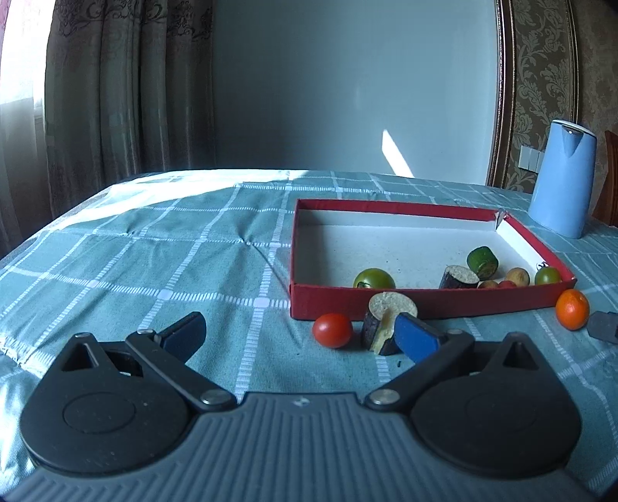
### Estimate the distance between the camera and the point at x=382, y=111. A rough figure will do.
998mm

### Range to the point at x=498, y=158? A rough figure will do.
839mm

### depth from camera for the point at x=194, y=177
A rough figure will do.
581mm

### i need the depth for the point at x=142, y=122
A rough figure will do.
825mm

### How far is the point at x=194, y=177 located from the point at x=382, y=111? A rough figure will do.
779mm

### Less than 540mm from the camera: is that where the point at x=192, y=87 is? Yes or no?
no

